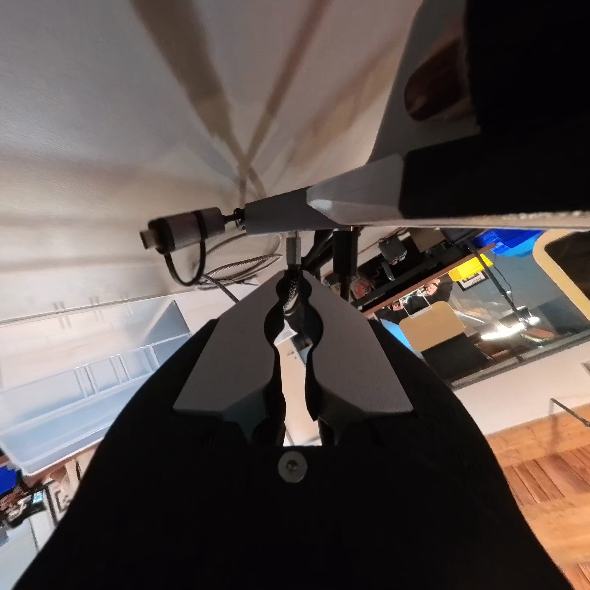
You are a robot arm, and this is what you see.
Camera distance of pixel 214,385? Say it as you would aloud.
Seven centimetres
Estimate the camera's range to pixel 545,436. Say it as you would aloud.
Three hundred six centimetres
Would pixel 454,586 be more than 2 centimetres from the camera in this shot? (Y/N)
Y
Given pixel 332,77 and pixel 349,386, return the one closer to the camera.
Pixel 349,386
Work out how far pixel 548,497 is from the camera's viewpoint. Say it as you would aloud.
Two hundred fifty-nine centimetres
Measure the straight-line distance from pixel 545,436 to pixel 548,497. Say it as you would aloud.
Seventy-four centimetres
From the camera, how far is pixel 319,304? Say it as you would aloud.
Ten centimetres
